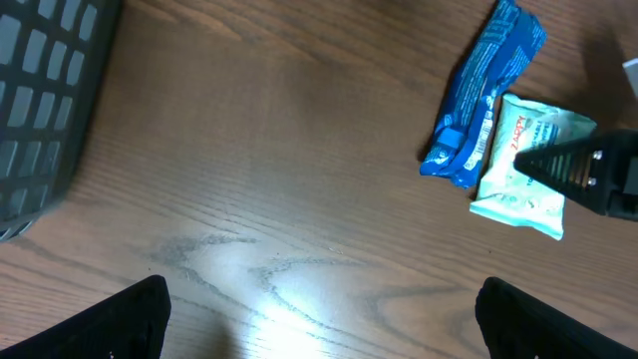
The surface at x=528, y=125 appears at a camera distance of 12.4 inches.
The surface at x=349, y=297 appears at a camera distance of 13.1 inches.
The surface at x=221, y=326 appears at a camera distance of 12.8 inches.
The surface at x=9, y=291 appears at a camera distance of 12.1 inches.
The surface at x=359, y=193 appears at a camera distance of 12.8 inches.
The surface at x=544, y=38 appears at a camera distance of 11.7 inches.
